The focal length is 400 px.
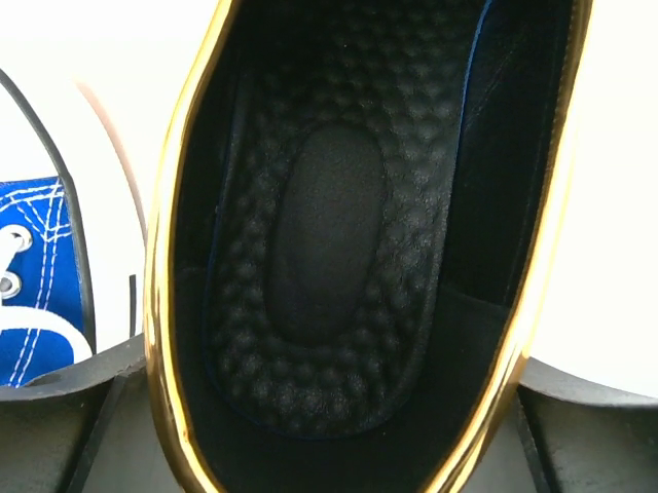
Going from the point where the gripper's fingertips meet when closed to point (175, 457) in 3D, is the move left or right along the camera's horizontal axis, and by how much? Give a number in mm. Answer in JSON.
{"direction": "left", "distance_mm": 22}

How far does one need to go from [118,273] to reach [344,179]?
97 mm

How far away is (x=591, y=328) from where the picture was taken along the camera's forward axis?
145mm

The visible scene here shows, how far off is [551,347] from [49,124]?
0.20 m

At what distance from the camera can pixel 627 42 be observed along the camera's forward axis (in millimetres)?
136

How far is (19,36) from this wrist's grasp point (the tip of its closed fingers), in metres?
0.17

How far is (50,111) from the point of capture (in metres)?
0.14

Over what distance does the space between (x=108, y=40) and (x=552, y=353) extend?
0.21 meters

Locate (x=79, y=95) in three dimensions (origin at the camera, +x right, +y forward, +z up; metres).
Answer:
(-0.097, 0.155, 0.061)

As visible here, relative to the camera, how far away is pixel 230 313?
0.11 m

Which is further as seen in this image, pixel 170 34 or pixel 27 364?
pixel 170 34

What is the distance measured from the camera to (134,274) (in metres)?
0.16

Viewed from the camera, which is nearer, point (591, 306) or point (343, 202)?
point (343, 202)

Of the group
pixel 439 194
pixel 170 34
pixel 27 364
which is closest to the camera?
pixel 439 194

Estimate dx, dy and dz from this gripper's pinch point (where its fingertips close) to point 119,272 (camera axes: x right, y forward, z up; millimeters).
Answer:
(-78, 6, 11)

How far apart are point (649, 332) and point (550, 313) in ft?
0.11

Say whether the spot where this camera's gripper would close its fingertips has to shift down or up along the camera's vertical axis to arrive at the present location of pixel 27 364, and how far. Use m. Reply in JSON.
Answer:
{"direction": "down", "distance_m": 0.019}

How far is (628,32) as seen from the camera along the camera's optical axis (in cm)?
13.5

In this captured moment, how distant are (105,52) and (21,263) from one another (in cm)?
9.2

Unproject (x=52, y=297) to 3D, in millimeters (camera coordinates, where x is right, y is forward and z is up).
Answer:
(-98, 142, -17)

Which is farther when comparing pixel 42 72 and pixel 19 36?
pixel 19 36

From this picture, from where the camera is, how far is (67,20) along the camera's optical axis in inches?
6.56

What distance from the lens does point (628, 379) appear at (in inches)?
5.67

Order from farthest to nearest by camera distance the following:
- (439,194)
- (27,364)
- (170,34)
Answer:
1. (170,34)
2. (27,364)
3. (439,194)

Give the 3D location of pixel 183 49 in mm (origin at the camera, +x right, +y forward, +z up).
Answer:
(-58, 160, 80)

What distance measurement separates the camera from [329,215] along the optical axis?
12.3 centimetres
